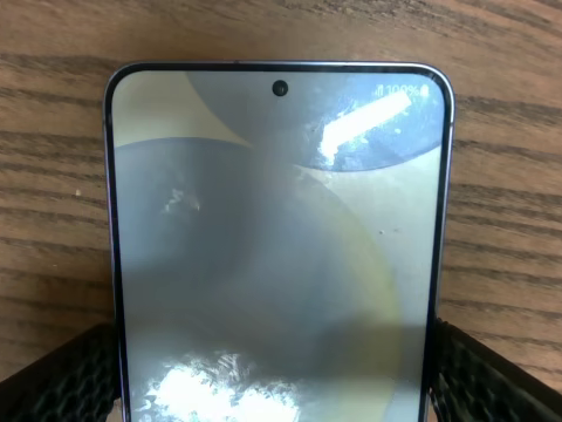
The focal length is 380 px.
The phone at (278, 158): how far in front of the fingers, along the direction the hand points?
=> Approx. 0.4in.
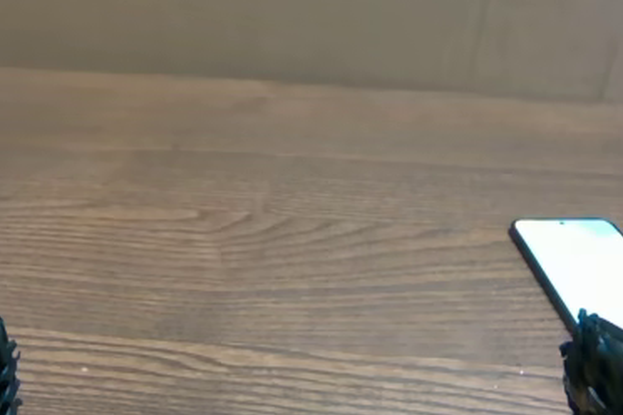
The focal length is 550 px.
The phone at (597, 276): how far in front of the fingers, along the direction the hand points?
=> Approx. 8.0in.
